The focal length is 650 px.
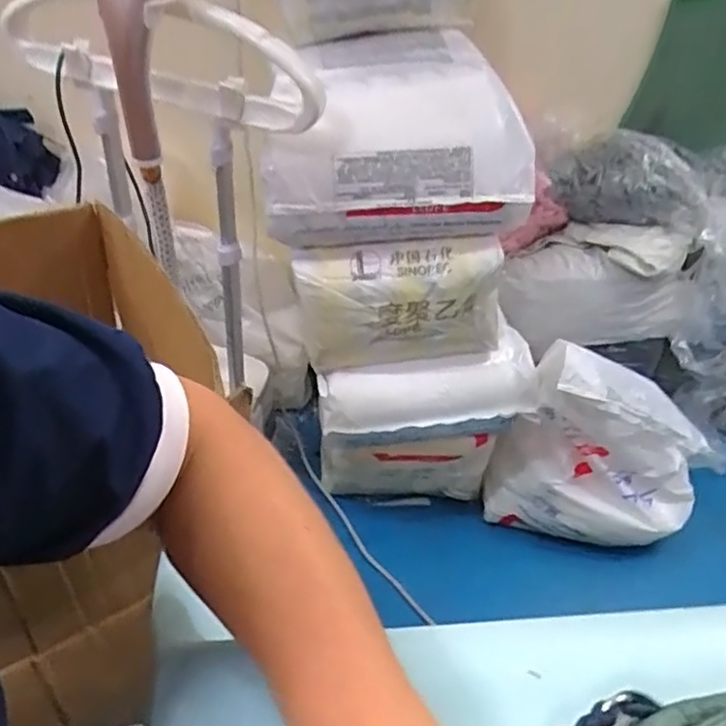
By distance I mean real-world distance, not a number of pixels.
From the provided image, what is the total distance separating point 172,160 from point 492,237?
590 millimetres

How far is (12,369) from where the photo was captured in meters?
0.236

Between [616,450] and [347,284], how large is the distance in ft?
1.998

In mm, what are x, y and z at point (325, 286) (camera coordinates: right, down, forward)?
(-54, -111, 936)

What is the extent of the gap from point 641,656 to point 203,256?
3.655 feet

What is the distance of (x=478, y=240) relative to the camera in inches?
37.80

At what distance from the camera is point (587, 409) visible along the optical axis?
1.100 m

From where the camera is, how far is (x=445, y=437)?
1169 mm

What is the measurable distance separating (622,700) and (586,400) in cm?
82.8

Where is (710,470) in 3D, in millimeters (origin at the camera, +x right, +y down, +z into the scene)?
(763, 236, 1417)

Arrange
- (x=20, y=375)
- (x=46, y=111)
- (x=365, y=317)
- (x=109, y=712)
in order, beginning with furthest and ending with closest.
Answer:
(x=46, y=111), (x=365, y=317), (x=109, y=712), (x=20, y=375)

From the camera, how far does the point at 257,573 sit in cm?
28.4

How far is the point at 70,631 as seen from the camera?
0.559m

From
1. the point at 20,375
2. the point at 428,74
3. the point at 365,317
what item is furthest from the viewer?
the point at 365,317

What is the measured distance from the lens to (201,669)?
323 millimetres

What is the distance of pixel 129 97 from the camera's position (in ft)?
2.465

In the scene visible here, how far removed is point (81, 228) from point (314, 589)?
59.4 cm

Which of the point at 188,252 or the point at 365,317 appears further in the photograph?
the point at 188,252

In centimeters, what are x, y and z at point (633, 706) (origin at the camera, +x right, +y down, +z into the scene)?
(12.3, 15.6, 29.4)

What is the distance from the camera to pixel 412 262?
959 millimetres

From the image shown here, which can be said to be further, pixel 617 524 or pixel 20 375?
pixel 617 524

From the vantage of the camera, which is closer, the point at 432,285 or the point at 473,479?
the point at 432,285

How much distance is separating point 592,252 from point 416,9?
523mm
